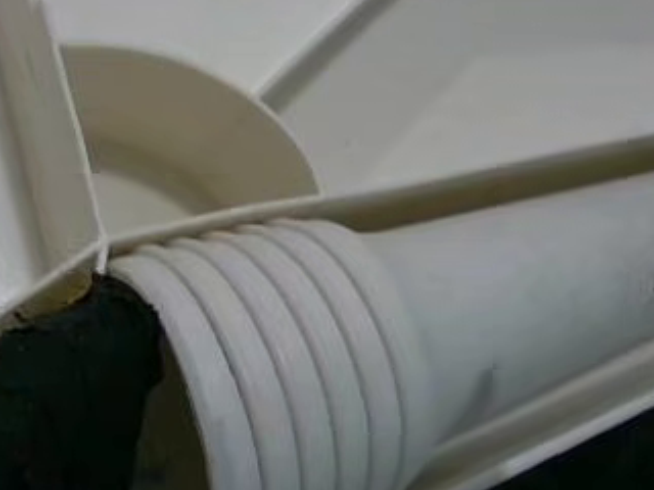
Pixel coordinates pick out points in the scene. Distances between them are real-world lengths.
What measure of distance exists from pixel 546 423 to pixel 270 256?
66 millimetres

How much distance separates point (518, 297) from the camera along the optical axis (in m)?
0.132

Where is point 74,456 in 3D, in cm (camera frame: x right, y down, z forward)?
(-2.2, 1.9, 7.6)

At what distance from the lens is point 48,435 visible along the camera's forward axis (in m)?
0.071

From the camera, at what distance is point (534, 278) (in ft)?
0.441

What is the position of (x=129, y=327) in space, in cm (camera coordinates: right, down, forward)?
(-2.1, 0.9, 9.0)

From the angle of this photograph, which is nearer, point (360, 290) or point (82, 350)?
point (82, 350)

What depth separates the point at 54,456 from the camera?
0.071 m

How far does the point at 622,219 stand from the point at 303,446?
7.9cm

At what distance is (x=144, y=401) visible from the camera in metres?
0.092

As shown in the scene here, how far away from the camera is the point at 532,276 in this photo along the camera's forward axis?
0.134 meters

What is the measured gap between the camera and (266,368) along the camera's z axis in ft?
0.313

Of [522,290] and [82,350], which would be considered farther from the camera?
[522,290]

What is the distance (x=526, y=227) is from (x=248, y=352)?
0.062 metres

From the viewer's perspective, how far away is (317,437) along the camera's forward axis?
99 millimetres

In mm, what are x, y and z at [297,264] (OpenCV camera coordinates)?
(-4, 2, 107)

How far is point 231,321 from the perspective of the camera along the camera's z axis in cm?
9.5

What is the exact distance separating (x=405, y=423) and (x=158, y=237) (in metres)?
0.040

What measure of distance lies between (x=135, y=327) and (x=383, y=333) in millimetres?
32
